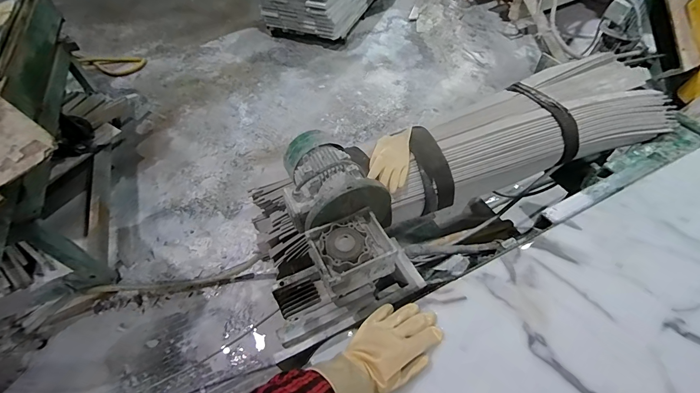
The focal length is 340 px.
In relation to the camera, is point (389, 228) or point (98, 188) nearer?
point (389, 228)

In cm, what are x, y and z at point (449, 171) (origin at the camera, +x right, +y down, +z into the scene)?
(27.6, -6.8, 94.8)

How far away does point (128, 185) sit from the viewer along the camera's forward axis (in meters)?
1.824

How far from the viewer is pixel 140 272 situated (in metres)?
1.504

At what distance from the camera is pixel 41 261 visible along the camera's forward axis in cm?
151.6

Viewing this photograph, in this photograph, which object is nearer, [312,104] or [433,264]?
[433,264]

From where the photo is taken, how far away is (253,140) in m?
2.016

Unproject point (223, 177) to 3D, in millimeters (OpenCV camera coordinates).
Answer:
(-680, -104, 1839)

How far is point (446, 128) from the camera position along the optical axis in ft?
3.269

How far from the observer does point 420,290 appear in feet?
2.274

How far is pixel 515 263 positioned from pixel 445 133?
45.0 cm

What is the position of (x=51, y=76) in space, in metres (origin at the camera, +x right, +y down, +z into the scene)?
(-1.331, -0.535, 1.522)

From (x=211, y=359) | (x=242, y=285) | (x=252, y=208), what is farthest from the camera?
(x=252, y=208)

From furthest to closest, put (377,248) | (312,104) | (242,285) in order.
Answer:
1. (312,104)
2. (242,285)
3. (377,248)

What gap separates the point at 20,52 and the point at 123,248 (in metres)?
0.890

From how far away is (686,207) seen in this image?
734 mm

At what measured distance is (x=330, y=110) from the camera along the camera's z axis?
7.019 feet

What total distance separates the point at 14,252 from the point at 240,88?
1.453 m

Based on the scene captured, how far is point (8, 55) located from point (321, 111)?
140.0 cm

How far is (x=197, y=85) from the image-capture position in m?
2.321

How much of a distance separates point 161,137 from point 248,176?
649 mm

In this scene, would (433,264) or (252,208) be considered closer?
(433,264)

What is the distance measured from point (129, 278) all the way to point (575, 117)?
1.774 m
